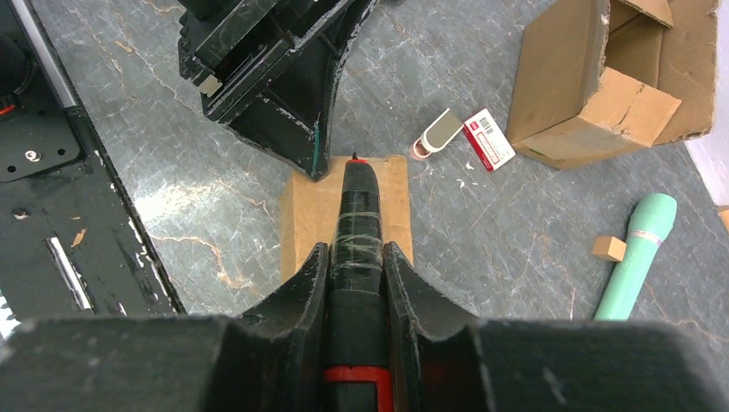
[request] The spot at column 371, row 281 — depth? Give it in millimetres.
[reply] The spot at column 371, row 281 sits about 118 millimetres away.
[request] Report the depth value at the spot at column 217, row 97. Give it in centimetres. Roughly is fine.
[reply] 17 centimetres.
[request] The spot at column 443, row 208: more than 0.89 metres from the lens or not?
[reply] no
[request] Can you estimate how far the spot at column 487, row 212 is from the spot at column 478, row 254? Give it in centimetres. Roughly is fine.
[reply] Roughly 5 centimetres.
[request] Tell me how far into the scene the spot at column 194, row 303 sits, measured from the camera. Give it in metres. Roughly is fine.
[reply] I'd say 0.36 metres.
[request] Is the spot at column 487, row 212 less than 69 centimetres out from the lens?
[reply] yes
